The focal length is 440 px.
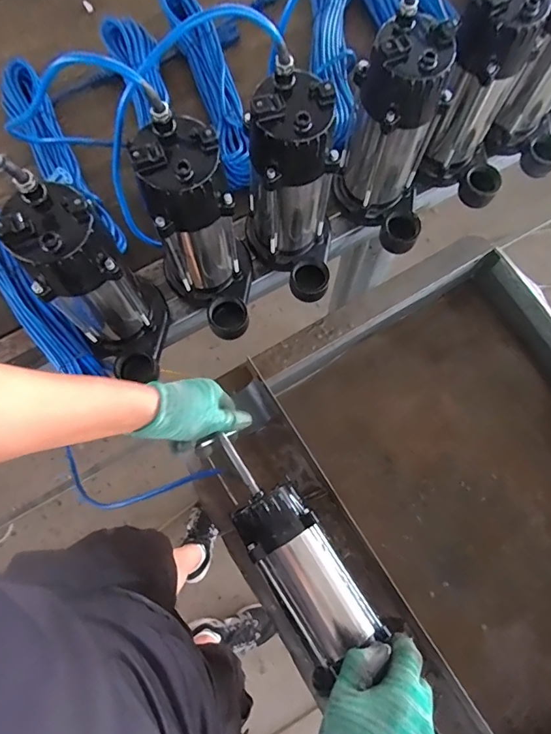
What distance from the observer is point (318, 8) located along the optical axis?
81.0cm

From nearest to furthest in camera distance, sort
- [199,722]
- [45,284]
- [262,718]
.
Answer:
1. [199,722]
2. [45,284]
3. [262,718]

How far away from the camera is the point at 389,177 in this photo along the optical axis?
65.4cm

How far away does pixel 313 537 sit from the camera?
480mm

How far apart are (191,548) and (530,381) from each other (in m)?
0.934

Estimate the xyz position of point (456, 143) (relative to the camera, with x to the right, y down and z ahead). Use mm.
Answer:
(261, -314, 670)

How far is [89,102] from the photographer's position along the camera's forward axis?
802 millimetres

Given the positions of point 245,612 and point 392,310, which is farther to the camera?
point 245,612

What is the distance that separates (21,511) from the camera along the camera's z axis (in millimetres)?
1155

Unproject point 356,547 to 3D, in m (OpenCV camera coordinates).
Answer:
(0.112, 0.252, 0.571)

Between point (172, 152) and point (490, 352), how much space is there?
60.9 cm

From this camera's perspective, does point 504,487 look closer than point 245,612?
Yes

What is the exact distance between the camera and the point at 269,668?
3.849 feet

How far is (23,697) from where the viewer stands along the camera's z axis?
21.9cm

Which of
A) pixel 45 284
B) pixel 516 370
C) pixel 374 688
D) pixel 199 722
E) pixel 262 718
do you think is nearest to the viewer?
pixel 374 688

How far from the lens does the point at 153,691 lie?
1.098 ft

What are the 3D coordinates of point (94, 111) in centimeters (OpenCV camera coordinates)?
(-30.3, -42.0, 80.8)

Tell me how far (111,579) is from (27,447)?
0.165 m

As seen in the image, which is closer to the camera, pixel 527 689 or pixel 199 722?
pixel 199 722

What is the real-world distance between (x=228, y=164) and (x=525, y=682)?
88.8 cm

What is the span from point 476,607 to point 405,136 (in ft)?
2.205

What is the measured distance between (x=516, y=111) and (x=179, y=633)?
85.3cm

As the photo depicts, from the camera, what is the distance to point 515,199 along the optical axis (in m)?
1.719
